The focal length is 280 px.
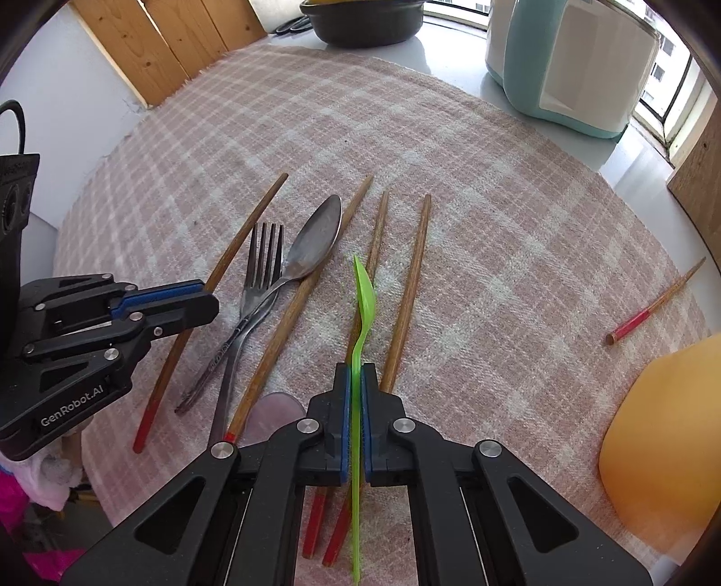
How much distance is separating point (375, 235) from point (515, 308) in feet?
0.283

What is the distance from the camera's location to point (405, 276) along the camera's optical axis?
5.65 inches

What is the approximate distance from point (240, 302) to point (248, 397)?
2.20 inches

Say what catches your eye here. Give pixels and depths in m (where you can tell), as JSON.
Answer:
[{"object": "green spoon", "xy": [364, 298], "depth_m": 0.128}, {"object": "yellow cup", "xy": [663, 432]}]

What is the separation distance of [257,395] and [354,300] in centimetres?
7.3

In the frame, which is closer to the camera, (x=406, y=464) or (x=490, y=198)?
(x=406, y=464)

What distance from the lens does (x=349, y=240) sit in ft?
0.510

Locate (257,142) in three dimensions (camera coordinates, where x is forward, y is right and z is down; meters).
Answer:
(0.200, -0.085, -0.135)

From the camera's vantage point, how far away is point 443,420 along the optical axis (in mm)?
119

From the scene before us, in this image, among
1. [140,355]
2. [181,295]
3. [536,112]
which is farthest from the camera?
[536,112]

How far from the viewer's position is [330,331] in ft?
0.465

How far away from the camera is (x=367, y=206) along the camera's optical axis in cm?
16.1

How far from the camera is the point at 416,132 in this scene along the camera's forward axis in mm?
174

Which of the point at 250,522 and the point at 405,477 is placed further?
the point at 405,477

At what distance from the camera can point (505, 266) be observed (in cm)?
13.5

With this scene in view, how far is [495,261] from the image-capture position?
13.7 centimetres

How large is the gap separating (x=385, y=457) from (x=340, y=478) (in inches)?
0.55

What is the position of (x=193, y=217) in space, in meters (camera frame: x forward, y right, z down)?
(0.188, -0.130, -0.066)
